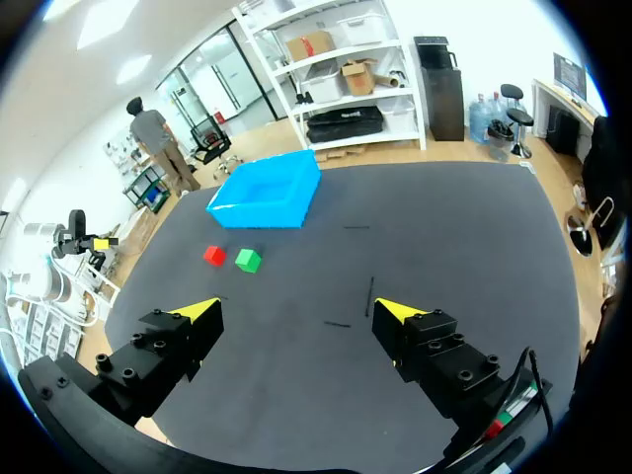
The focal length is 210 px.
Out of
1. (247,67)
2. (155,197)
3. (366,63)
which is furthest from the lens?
(155,197)

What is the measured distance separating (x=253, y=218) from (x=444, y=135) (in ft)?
6.12

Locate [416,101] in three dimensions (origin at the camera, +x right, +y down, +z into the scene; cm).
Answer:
(85.5, -99.4, 121.6)

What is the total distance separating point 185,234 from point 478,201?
0.72 meters

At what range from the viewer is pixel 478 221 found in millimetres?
250

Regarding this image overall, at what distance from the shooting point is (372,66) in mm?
1283

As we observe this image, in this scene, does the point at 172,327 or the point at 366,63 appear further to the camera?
the point at 366,63

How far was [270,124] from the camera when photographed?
3.45 m

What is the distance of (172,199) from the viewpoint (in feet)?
10.13

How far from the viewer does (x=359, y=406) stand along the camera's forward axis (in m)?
0.17

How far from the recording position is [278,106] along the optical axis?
3.26m

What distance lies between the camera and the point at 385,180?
391 millimetres

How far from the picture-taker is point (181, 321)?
0.07m

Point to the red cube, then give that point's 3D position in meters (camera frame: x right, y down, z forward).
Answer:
[214,255], at (-0.185, 0.051, 0.401)

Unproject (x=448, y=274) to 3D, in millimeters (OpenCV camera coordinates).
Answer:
(194, 59, 230)

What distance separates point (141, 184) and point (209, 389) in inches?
177.47

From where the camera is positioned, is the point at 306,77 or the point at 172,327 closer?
the point at 172,327

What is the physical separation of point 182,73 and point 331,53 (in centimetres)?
359.8
